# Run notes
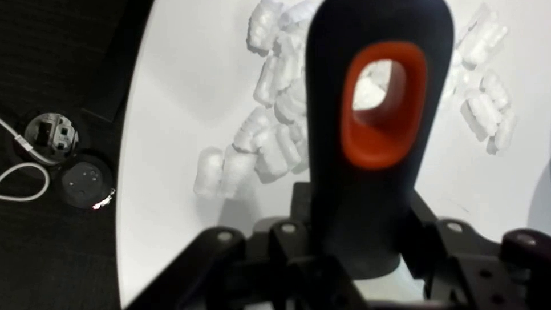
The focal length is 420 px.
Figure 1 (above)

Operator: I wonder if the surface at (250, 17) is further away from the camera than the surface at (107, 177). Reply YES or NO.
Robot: NO.
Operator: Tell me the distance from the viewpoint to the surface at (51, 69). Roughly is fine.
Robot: Close to 100 cm.
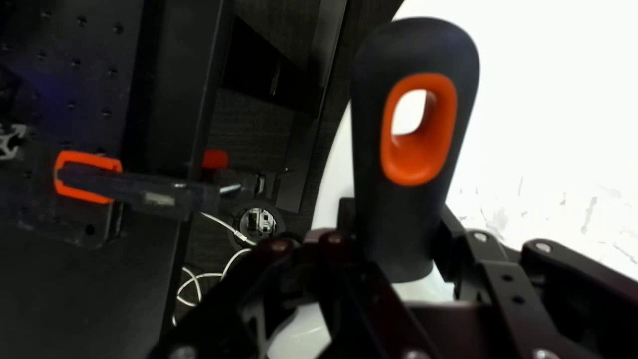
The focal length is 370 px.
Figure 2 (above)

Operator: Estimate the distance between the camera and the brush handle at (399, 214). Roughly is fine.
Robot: The depth is 13 cm.
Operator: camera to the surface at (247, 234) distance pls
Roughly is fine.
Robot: I'd say 114 cm.
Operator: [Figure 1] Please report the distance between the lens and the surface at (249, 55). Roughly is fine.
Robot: Roughly 28 cm.
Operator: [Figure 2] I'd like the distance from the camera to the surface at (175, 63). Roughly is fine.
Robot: The camera is 24 cm from the surface at (175, 63).
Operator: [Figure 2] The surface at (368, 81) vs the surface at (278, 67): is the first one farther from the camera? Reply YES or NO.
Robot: NO.
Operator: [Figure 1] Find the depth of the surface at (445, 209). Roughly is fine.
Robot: Maybe 31 cm.
